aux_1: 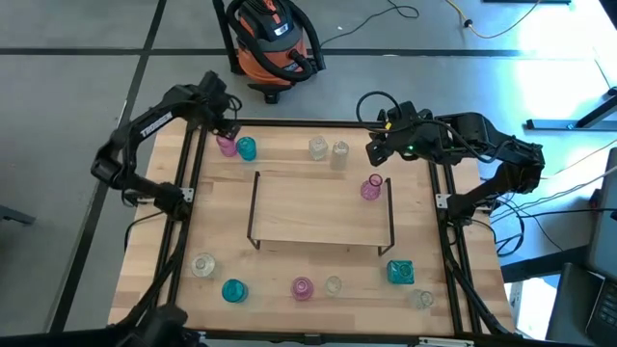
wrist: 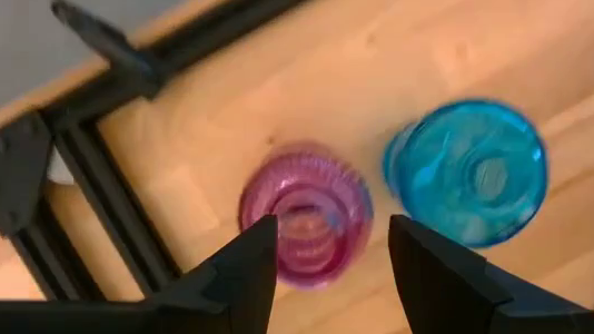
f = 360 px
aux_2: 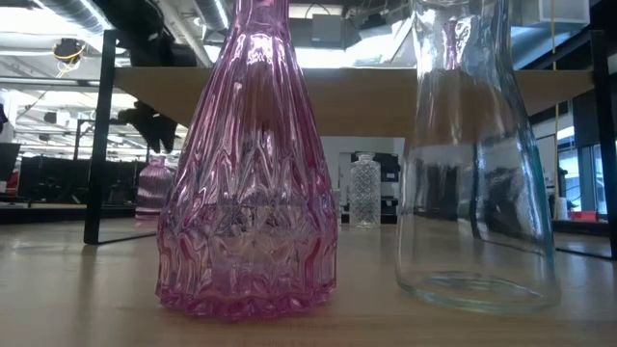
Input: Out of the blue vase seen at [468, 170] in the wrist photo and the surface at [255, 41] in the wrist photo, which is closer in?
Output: blue vase seen at [468, 170] in the wrist photo
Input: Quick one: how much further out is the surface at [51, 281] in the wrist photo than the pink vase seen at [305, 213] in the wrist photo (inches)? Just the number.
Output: 3.5
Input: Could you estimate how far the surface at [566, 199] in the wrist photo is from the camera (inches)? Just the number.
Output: 9.4
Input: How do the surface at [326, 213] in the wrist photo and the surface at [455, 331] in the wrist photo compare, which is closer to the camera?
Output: surface at [455, 331] in the wrist photo
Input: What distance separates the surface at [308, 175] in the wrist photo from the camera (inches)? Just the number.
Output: 5.5
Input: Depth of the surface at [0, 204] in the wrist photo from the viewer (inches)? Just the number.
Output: 8.5
